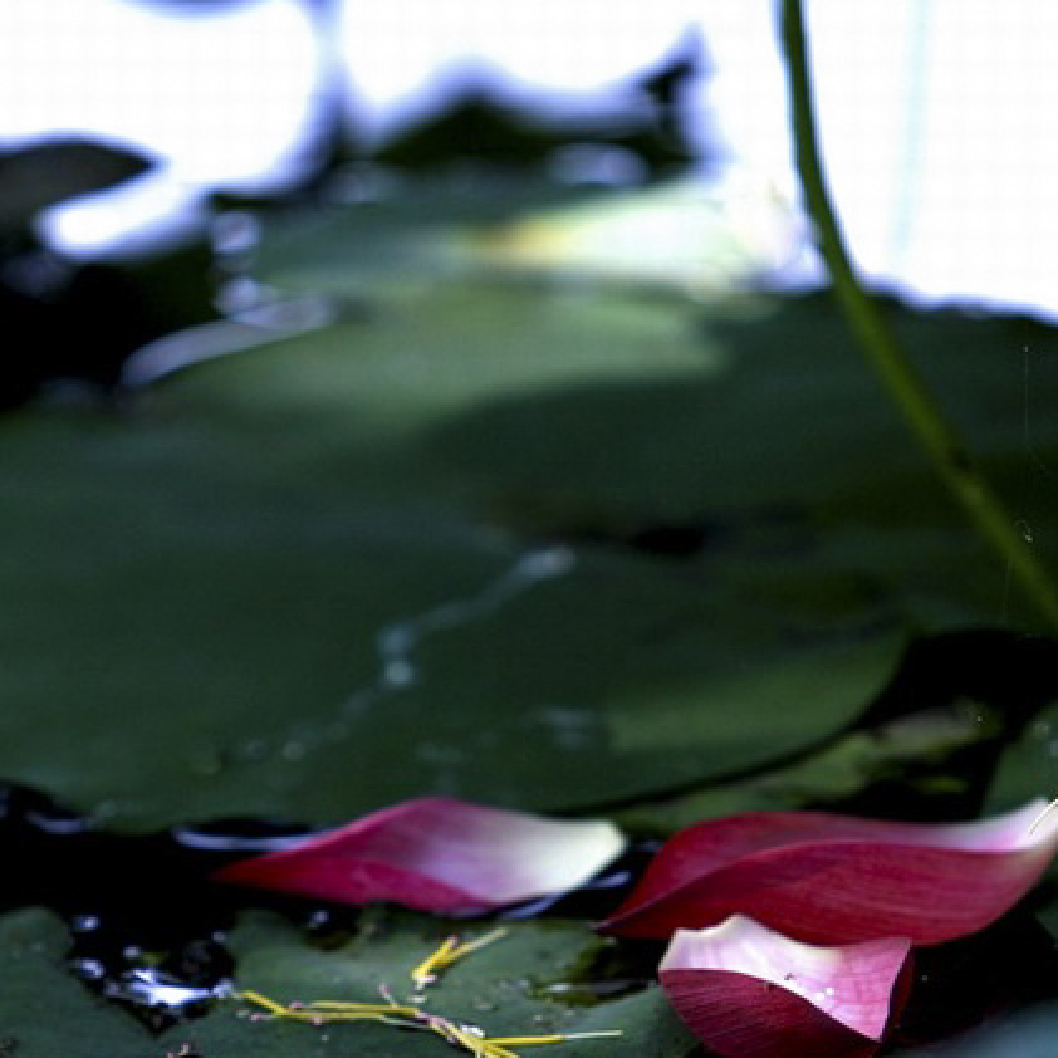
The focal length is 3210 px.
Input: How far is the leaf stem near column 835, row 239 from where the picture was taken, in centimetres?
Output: Somewhere near 82.8 cm.
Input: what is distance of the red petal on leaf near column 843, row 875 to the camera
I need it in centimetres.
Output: The camera is 66.2 cm from the red petal on leaf near column 843, row 875.
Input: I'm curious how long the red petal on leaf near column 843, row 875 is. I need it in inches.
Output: It comes to about 3.8 in.
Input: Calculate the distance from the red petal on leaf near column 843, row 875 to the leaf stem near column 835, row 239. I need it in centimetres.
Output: Around 23.4 cm.
